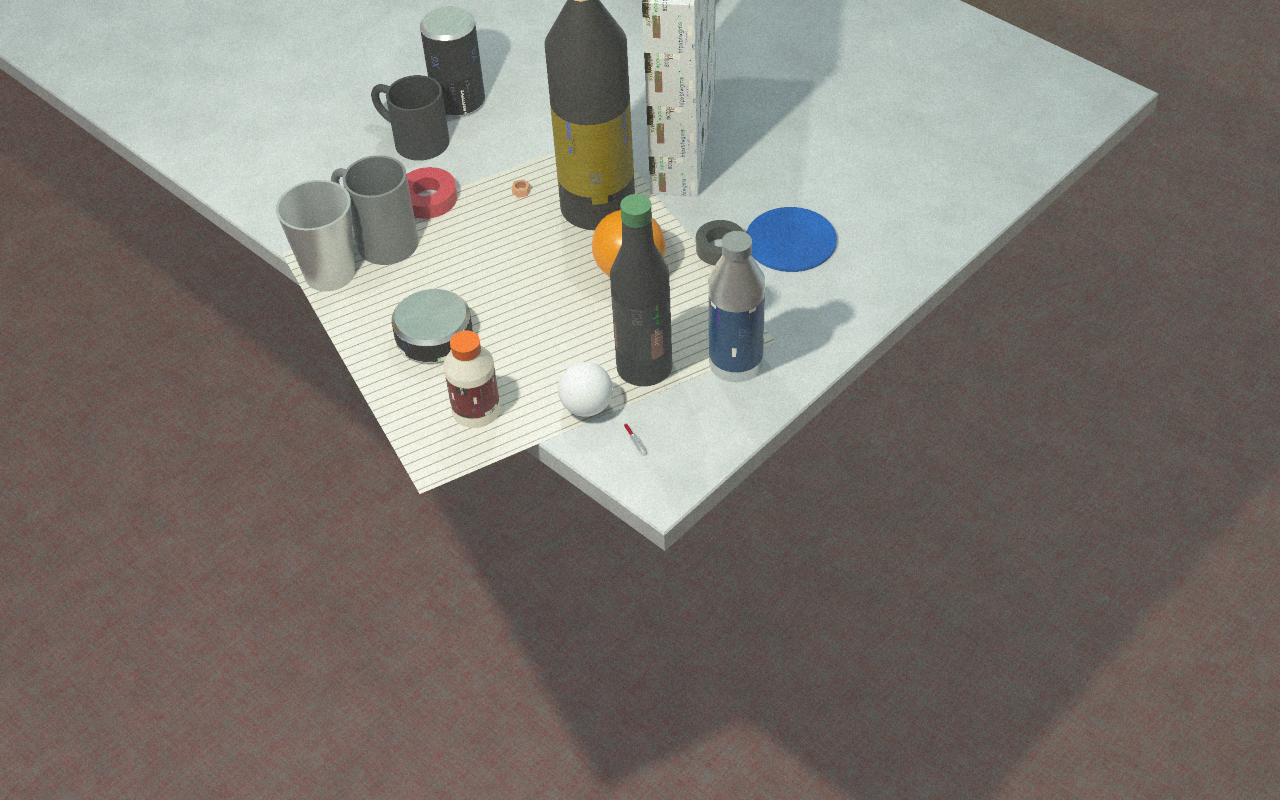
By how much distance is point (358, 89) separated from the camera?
2.164 metres

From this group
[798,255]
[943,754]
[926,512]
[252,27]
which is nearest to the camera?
[798,255]

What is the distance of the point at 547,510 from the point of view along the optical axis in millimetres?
2751

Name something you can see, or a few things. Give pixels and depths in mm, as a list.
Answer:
- bottle (640, 299): 1716 mm
- coaster (792, 239): 1948 mm

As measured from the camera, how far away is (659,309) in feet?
5.697

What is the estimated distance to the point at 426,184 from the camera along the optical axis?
6.649ft

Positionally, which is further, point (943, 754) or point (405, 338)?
point (943, 754)

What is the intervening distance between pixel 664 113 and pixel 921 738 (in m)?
1.035

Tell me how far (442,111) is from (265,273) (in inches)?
46.69

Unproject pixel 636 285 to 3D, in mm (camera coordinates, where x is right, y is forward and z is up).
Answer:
(-3, 1706, 114)

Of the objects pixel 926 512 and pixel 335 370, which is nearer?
pixel 926 512

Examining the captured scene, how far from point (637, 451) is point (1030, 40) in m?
0.827

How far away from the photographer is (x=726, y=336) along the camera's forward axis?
1.764 metres

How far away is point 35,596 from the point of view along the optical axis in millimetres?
2677

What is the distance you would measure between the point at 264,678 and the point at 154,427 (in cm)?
56.3

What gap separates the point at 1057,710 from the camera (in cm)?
247.5

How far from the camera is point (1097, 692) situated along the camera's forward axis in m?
2.493

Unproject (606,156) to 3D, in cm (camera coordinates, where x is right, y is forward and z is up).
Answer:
(-3.7, 189.7, 26.9)
